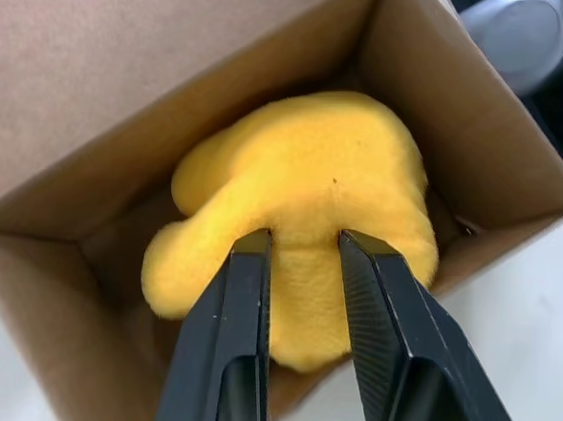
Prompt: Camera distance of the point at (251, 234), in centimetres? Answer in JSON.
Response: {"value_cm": 9.4}

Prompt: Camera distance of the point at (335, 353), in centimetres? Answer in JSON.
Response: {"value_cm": 10.2}

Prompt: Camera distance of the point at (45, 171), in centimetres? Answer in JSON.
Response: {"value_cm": 9.4}

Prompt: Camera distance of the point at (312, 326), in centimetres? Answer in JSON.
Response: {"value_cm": 10.3}

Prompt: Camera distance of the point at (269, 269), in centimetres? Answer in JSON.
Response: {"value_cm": 7.8}

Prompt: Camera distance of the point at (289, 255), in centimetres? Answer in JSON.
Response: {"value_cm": 10.0}

